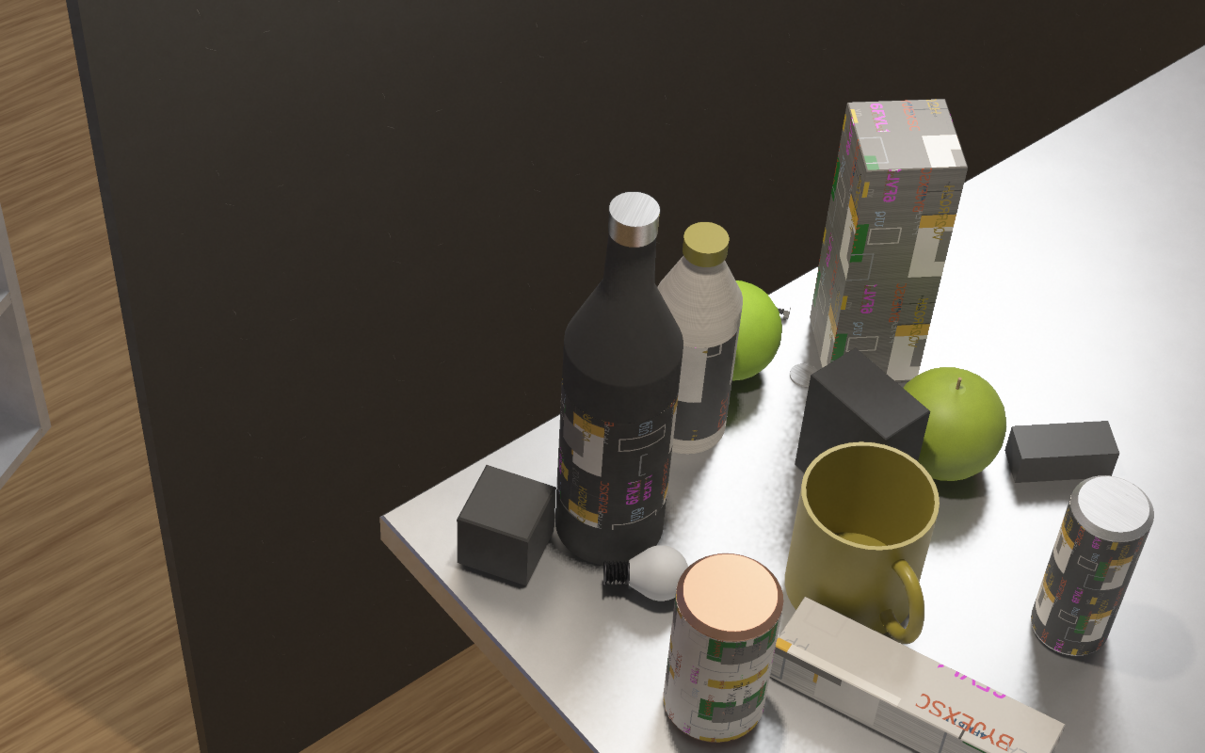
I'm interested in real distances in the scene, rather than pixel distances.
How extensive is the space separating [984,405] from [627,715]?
0.336 metres

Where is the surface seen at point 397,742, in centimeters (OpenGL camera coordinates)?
(-22.5, -40.3, -229.9)

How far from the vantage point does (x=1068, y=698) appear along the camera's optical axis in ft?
4.529

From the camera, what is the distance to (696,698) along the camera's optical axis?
4.298 ft

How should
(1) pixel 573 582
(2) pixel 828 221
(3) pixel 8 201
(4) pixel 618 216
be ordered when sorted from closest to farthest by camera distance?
(4) pixel 618 216
(1) pixel 573 582
(2) pixel 828 221
(3) pixel 8 201

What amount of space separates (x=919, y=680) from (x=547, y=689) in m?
0.241

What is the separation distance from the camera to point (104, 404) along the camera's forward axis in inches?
102.55

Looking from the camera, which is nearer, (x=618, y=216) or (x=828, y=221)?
(x=618, y=216)

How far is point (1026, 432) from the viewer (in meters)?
1.499

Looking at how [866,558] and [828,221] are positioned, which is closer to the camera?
[866,558]

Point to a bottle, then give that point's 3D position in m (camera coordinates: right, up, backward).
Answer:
(705,335), at (0.070, 0.028, -1.414)

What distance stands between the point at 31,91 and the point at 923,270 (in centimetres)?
187.2

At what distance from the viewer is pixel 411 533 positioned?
1447 mm

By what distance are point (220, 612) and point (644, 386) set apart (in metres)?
0.847

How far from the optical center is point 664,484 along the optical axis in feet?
4.599

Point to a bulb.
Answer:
(650,572)

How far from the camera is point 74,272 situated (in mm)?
2755

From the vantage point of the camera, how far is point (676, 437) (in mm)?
1494

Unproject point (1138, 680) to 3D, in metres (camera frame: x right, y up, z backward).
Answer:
(0.358, -0.203, -1.393)
